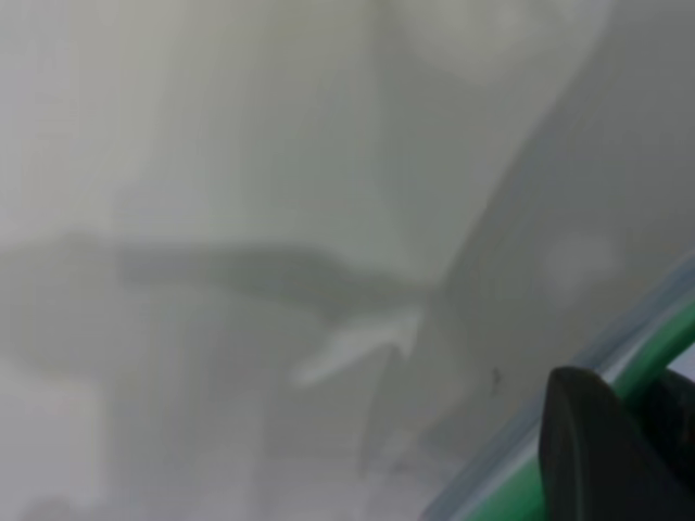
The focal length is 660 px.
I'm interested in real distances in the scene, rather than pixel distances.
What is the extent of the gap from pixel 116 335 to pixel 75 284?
1.6cm

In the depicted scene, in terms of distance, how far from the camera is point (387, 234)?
185mm

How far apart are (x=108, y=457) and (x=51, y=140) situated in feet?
0.264

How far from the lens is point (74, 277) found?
0.553 ft

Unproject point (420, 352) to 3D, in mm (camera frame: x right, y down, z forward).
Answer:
(19, 24, 192)

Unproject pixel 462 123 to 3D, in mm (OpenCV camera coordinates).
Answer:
(30, -41, 190)

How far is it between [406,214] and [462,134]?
28 millimetres

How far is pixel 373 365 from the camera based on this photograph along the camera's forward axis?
18.9cm

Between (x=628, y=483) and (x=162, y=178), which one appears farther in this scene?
(x=162, y=178)

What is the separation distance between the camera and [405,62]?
185 millimetres

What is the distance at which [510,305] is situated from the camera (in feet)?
0.642

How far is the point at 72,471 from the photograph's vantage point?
0.546ft

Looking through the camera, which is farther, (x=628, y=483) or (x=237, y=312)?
(x=237, y=312)

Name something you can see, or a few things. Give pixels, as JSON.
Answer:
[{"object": "green strip", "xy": [510, 494]}]

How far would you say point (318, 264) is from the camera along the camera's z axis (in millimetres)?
182

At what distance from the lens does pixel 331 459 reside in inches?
7.31

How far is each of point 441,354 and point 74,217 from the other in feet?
0.347

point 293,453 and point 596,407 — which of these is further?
point 293,453
